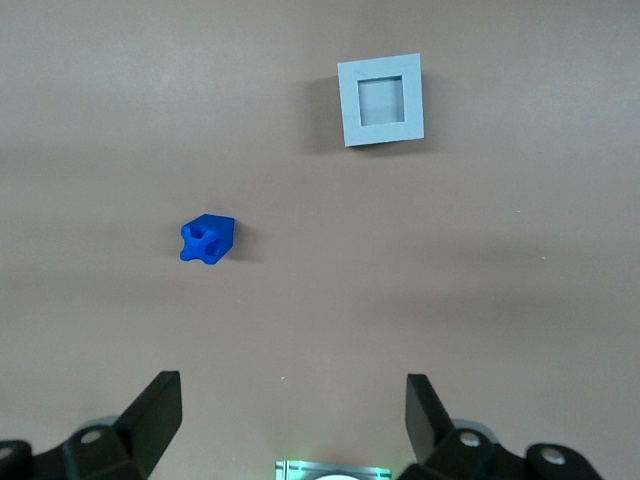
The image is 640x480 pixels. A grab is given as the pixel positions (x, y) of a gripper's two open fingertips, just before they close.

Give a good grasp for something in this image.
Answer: [[203, 209], [204, 274]]

